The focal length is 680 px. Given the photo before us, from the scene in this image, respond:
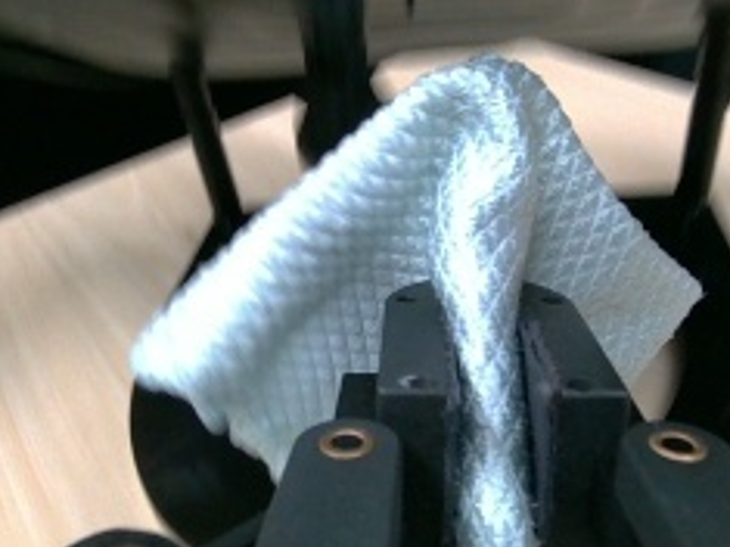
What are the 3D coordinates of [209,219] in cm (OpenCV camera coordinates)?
(-9.2, -3.2, 41.1)

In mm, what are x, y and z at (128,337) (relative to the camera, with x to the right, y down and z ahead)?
(-114, 31, 334)

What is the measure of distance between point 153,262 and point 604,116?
0.30 metres

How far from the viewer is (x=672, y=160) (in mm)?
395

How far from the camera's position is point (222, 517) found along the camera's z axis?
9.59 inches

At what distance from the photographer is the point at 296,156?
460mm

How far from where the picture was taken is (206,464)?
264 mm

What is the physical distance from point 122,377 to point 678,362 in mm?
243

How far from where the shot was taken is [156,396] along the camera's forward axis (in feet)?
0.98

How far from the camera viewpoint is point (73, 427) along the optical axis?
291 millimetres

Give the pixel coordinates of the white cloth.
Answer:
(448, 271)

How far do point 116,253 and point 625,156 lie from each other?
12.09 inches

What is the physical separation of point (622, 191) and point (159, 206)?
28.0 cm

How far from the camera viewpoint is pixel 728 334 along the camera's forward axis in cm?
27.9

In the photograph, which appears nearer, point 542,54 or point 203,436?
point 203,436

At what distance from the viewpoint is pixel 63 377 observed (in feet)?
1.04
